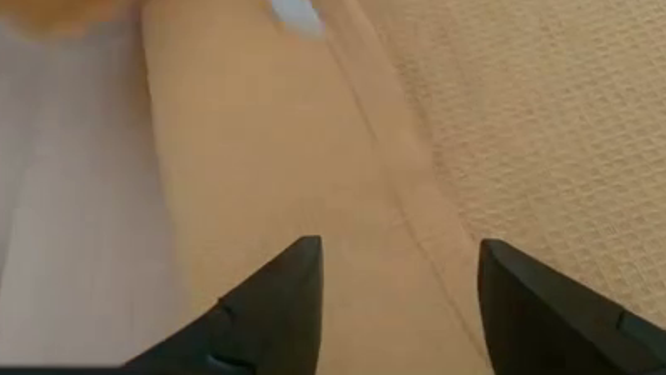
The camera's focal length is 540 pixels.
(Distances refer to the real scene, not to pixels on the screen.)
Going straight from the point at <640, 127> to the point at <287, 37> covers 120 mm.
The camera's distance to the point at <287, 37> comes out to 195 mm.
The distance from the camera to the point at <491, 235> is 150 mm.
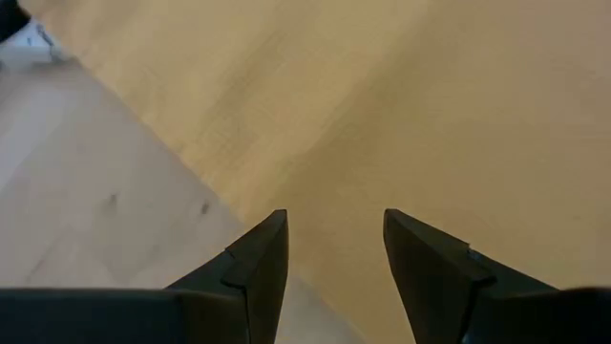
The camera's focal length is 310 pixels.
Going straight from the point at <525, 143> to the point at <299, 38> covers 112 mm.
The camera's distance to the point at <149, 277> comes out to 142 mm.
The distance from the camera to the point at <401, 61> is 142 mm.
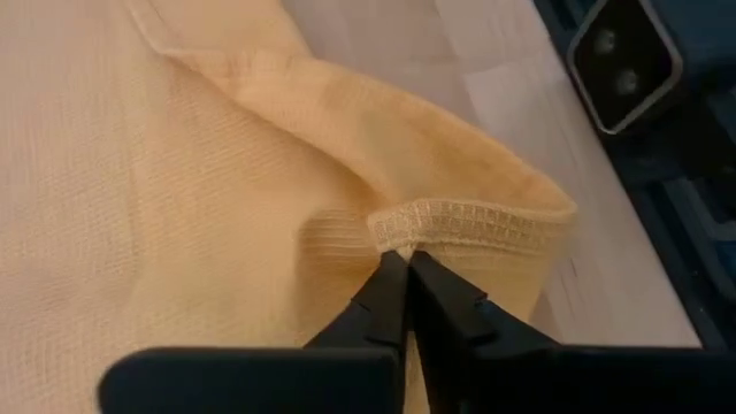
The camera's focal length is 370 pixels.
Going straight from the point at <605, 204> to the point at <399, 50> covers 119 mm.
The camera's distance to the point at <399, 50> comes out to 187 mm.
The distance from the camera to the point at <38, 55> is 220 mm.
